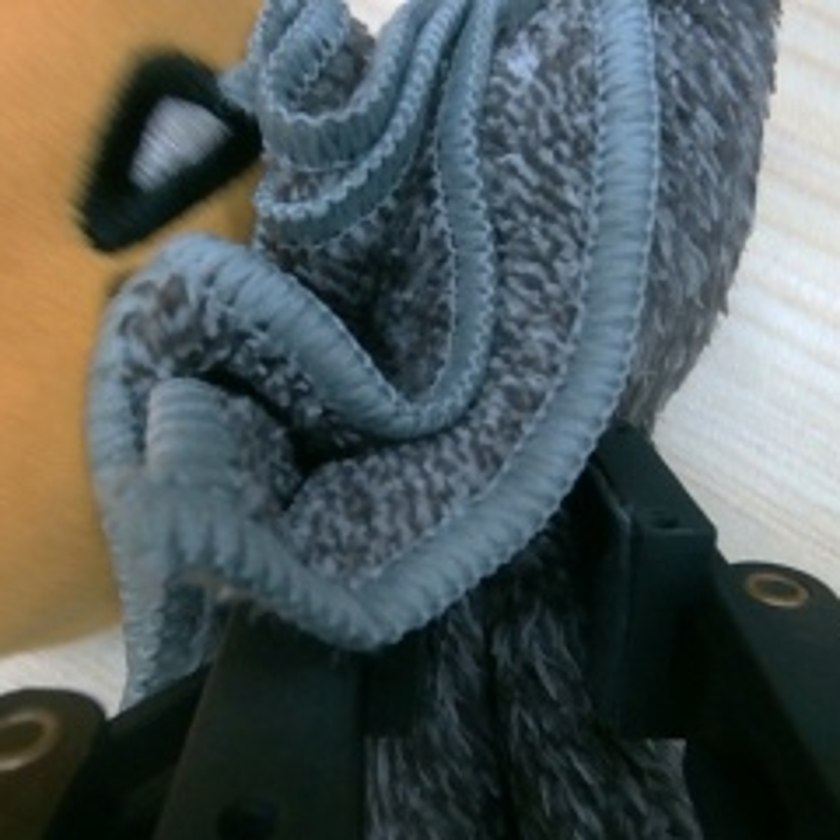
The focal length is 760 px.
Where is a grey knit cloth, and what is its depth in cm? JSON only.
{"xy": [369, 376], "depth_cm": 8.1}
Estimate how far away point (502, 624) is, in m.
0.09
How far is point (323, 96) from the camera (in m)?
0.09
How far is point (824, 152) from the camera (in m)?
0.16
